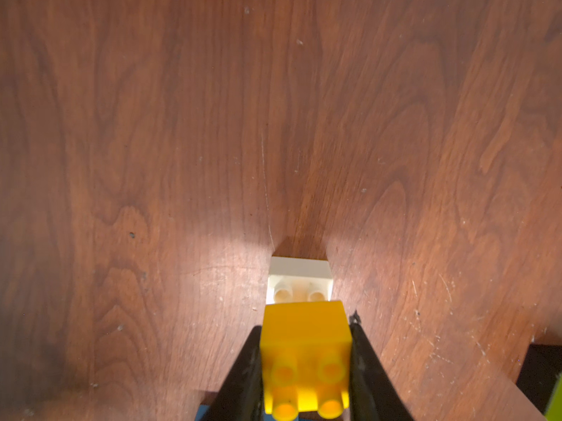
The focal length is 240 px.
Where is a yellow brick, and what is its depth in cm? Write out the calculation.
Location: (305, 344)
Endpoints: (262, 363), (349, 358)
Span in pixels = sqrt((349 - 262)^2 + (363 - 358)^2) = 87 px
Real span: about 2.8 cm
Depth = focal length * real span / span in pixels = 240 * 2.8 / 87 = 7.7 cm
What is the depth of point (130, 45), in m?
0.10
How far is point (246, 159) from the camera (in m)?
0.12
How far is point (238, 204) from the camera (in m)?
0.12
